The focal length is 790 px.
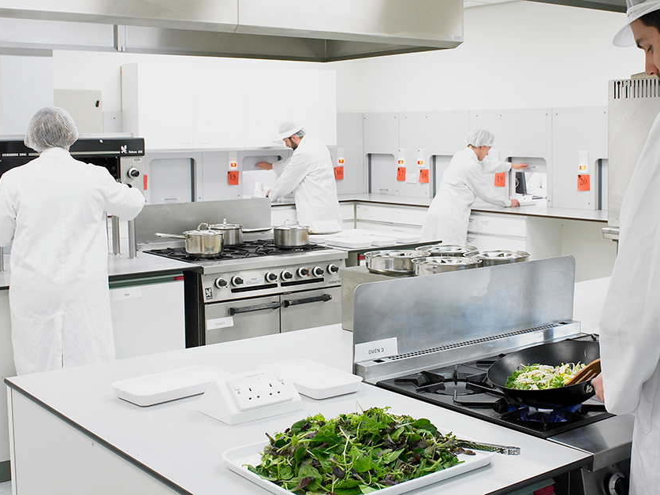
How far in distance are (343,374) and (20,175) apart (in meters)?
2.06

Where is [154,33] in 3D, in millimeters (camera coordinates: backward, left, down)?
(-2817, 627, -763)

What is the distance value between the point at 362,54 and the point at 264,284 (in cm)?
165

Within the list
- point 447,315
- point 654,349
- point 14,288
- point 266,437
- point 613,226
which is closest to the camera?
point 654,349

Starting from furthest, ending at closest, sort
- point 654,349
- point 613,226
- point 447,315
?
1. point 613,226
2. point 447,315
3. point 654,349

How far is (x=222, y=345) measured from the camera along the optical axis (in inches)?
96.1

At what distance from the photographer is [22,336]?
329cm

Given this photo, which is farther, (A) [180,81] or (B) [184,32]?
(A) [180,81]

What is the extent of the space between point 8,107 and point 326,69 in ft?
12.2

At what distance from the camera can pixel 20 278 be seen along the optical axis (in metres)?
3.31

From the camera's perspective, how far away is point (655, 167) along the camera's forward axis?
1.32m

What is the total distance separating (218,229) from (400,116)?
13.1ft

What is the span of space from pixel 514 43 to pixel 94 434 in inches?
238

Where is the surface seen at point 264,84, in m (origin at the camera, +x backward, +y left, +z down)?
(-7.13, 0.59, -1.47)

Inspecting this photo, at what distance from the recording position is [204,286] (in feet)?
13.0

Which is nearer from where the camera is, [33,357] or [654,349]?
[654,349]

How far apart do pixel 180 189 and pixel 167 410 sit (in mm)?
5595

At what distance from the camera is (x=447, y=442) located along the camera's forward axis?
4.79ft

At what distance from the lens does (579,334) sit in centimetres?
243

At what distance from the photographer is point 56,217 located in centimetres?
337

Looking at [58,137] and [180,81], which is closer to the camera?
[58,137]

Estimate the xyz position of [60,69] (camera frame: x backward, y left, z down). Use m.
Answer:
(-6.55, 2.23, -1.47)

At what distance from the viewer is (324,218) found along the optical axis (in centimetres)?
661
